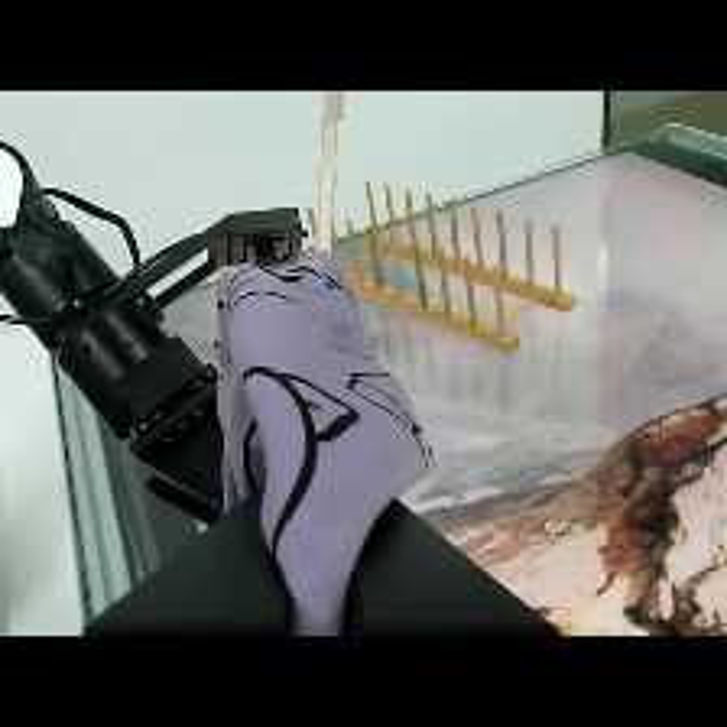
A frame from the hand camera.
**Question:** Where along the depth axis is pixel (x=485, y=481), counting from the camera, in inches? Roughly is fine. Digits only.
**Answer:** 27

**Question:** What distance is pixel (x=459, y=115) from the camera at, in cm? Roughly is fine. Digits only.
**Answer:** 116

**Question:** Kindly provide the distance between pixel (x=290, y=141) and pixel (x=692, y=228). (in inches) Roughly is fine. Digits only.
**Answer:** 22

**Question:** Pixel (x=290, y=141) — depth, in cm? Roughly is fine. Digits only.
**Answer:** 108

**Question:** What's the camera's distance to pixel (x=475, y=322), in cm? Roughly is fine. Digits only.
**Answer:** 92

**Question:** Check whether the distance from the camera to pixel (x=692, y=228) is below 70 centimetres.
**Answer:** No.

